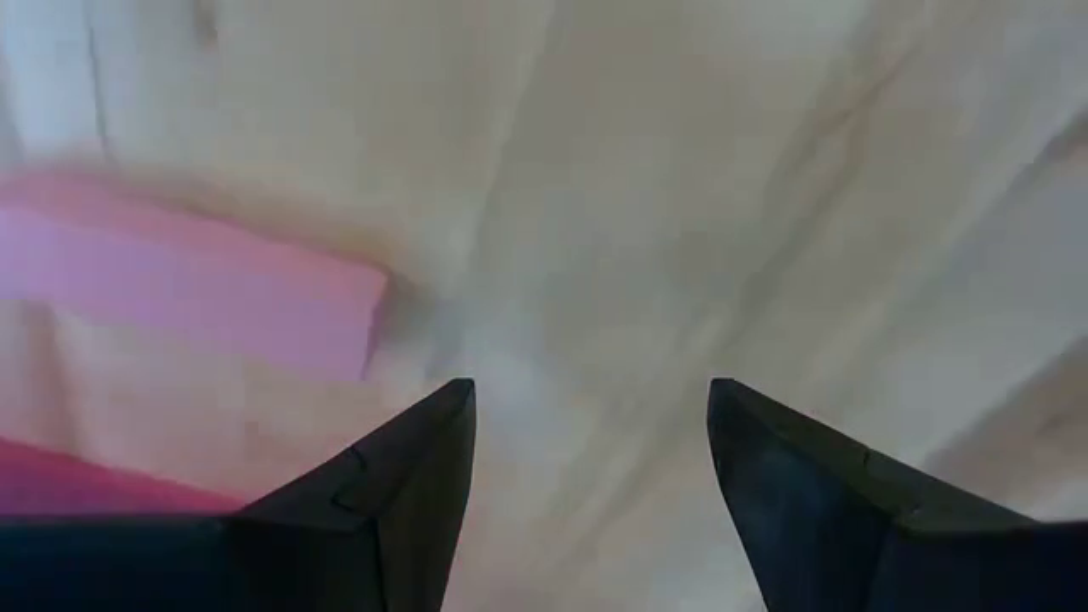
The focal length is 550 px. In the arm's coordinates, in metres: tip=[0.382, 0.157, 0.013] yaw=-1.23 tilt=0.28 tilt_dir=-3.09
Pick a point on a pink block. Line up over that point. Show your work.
Pink block: pixel (130, 262)
Spot straight below the gripper: (599, 336)
Gap right in the image ≈ -0.097 m
Gap up in the image ≈ 0.022 m
Image right, in the arm's axes = (cos(yaw), sin(yaw)) = (cos(-1.23), sin(-1.23)) = (0.334, -0.942)
Image up, in the arm's axes = (-sin(yaw), cos(yaw)) = (0.942, 0.334)
Move = gap right × image right + gap up × image up = -0.097 × (0.334, -0.942) + 0.022 × (0.942, 0.334) = (-0.012, 0.099) m
New position = tip + move = (0.382, 0.157) + (-0.012, 0.099) = (0.370, 0.256) m
Distance to move = √((-0.012)² + 0.099²) = 0.100 m
Lined up already (within 0.02 m)? 0.100 ≥ 0.02, so no
